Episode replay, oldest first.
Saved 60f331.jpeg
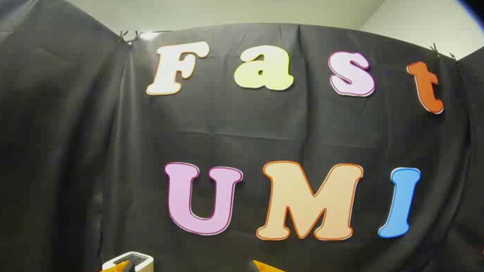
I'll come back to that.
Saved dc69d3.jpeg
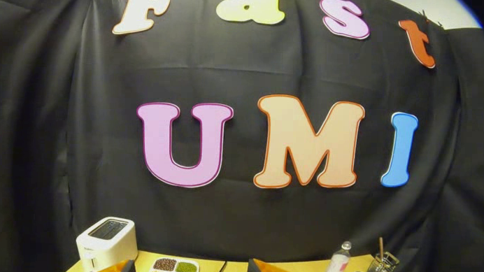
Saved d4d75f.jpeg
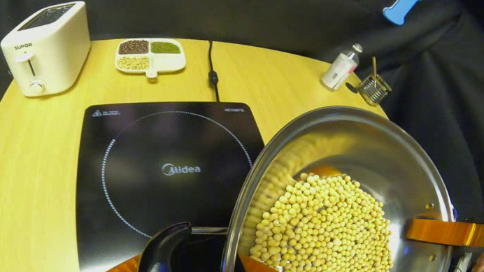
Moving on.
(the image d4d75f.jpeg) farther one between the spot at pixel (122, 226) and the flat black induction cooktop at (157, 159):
flat black induction cooktop at (157, 159)
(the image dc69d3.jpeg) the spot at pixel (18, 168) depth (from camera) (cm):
38.9
